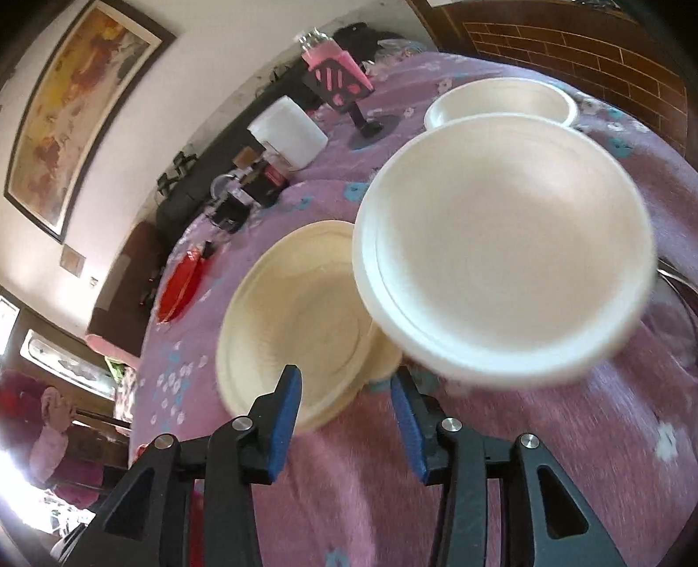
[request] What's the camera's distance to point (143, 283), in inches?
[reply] About 50.5 inches.
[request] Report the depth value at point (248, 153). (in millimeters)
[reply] About 346 millimeters.
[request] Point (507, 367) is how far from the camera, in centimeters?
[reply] About 8.0 centimeters.
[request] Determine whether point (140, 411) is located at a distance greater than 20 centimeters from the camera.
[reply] Yes.
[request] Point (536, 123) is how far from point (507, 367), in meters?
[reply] About 0.134 meters.
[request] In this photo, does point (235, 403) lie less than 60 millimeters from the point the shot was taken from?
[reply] No.
